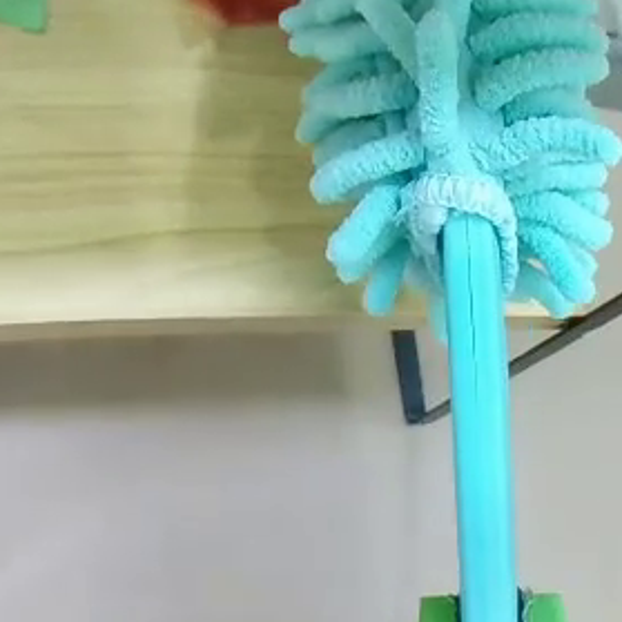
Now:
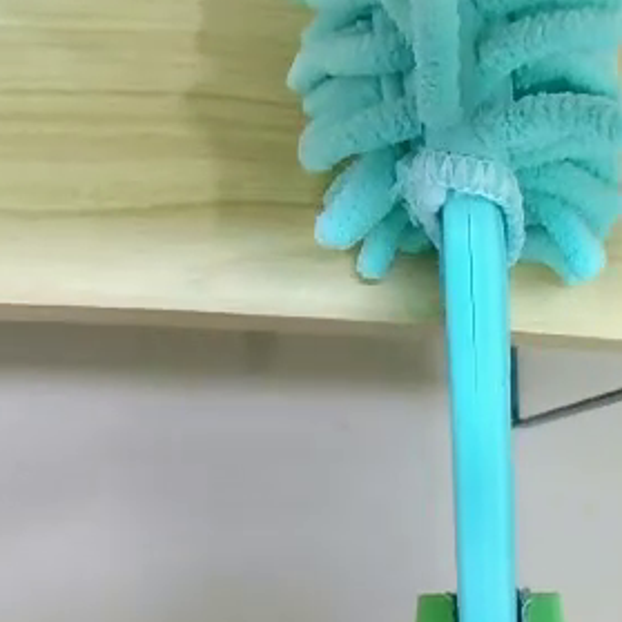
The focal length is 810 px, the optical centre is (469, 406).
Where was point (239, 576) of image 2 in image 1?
[198, 580]
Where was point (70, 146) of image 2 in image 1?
[40, 200]
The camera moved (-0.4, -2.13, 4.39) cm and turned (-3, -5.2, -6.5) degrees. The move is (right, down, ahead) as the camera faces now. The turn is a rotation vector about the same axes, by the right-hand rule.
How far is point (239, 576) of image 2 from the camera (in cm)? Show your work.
In image 1: (198, 580)
Lens distortion: too large to triangulate
Depth: about 31.1 cm
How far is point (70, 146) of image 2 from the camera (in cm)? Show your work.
In image 1: (40, 200)
Lens distortion: too large to triangulate
Depth: about 15.5 cm
